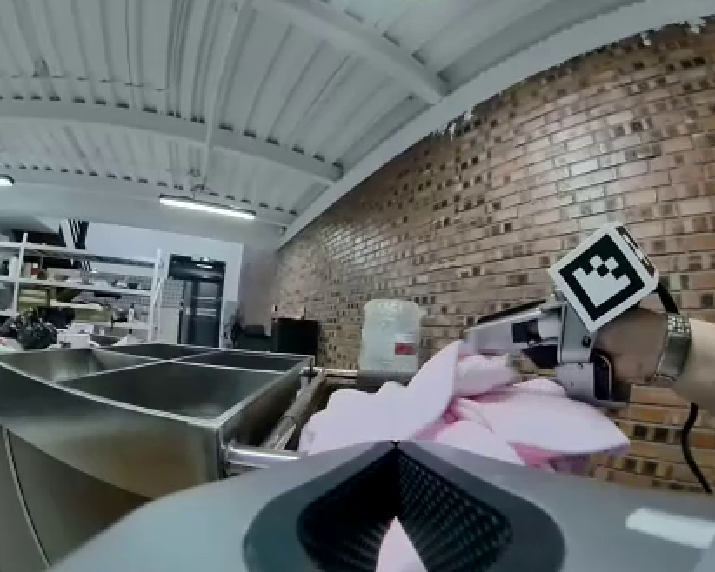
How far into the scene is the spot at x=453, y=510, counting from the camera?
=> 61 millimetres, roughly.
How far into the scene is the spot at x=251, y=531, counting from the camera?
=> 46 millimetres, roughly.
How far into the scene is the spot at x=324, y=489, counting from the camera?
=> 65 millimetres, roughly.
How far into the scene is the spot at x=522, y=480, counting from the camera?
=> 58 millimetres, roughly.
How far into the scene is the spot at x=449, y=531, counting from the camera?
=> 60 millimetres, roughly.
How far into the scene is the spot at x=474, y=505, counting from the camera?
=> 54 millimetres, roughly.
